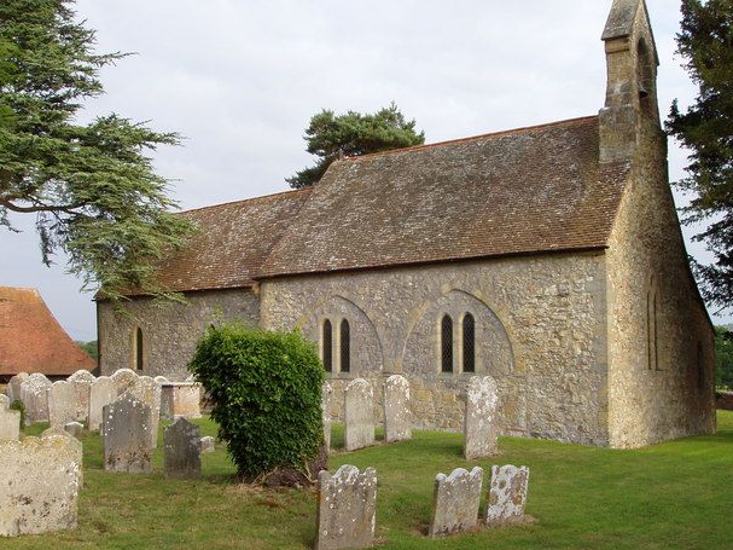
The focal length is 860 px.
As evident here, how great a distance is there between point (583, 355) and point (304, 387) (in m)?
8.70

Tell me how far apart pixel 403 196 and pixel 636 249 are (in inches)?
284

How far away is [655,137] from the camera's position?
23.8 m

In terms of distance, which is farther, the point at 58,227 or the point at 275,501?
the point at 58,227

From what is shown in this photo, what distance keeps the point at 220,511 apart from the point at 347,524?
2.32 m

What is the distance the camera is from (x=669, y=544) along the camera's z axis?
37.0 feet

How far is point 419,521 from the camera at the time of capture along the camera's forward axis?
1210 cm

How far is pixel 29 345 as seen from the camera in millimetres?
32836

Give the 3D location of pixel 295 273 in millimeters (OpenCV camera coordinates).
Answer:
(-2097, -36, 25414)

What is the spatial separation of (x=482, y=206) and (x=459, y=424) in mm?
5909

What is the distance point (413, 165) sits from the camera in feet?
89.4

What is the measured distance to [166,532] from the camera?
11036 millimetres

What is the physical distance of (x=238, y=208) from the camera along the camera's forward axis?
32.7 metres

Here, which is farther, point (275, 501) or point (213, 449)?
point (213, 449)

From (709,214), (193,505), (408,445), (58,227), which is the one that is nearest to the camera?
(193,505)

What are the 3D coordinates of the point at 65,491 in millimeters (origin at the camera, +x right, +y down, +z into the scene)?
(-3774, 2713, 10859)

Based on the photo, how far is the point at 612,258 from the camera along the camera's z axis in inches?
809

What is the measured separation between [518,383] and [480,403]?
412 centimetres

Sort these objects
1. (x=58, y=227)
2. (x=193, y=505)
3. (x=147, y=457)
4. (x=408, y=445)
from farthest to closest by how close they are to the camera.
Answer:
(x=58, y=227), (x=408, y=445), (x=147, y=457), (x=193, y=505)

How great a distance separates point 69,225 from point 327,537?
71.2ft

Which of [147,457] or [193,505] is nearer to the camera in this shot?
[193,505]

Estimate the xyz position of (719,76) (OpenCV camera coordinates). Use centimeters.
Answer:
(881, -495, 2153)

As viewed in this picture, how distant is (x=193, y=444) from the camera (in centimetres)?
1446
